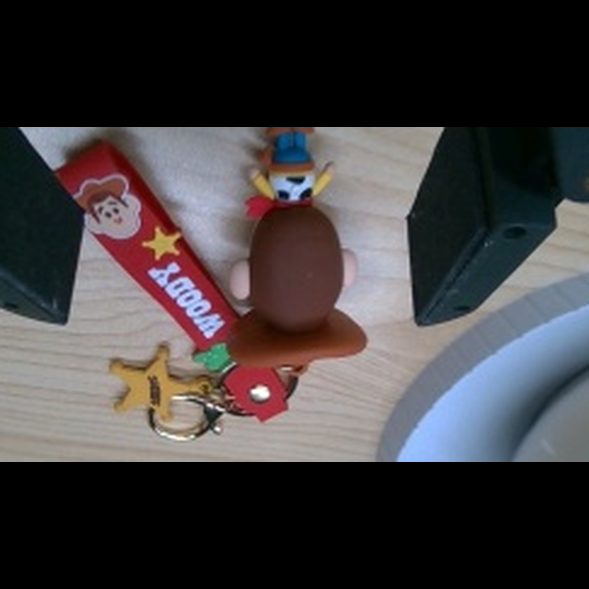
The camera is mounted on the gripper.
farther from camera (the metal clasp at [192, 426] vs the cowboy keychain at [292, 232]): The metal clasp.
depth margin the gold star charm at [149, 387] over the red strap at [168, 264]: 0.030 m.
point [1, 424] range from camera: 0.178 m.
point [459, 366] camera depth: 0.187 m.
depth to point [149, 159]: 0.140 m.
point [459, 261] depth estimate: 0.080 m.
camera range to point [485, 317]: 0.189 m.
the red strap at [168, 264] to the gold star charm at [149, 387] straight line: 0.052 m.
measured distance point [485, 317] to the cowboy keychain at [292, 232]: 0.091 m.
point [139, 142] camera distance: 0.136 m.
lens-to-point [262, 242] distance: 0.138 m.
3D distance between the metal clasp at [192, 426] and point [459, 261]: 0.141 m.
